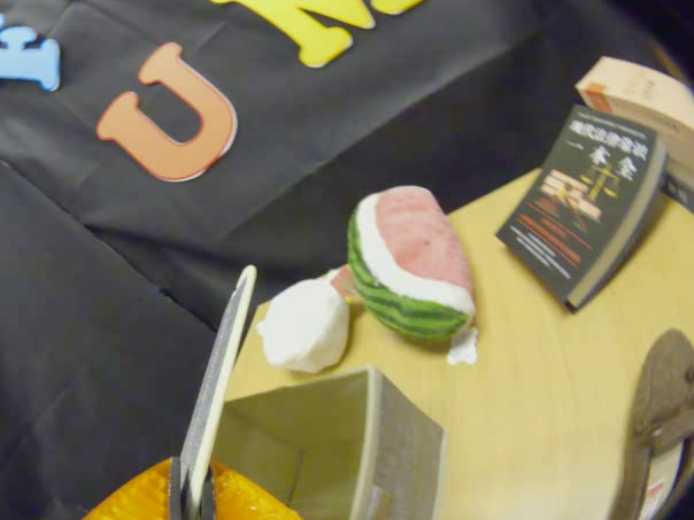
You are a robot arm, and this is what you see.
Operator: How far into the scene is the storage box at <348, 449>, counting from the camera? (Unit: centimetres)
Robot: About 38.6cm
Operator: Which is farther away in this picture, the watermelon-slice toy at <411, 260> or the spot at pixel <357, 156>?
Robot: The spot at pixel <357, 156>
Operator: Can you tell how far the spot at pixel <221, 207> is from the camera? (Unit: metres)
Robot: About 0.810m
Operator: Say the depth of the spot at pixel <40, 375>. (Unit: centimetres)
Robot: About 63.3cm
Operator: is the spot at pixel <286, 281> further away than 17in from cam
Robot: Yes
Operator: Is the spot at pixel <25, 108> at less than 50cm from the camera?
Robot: No
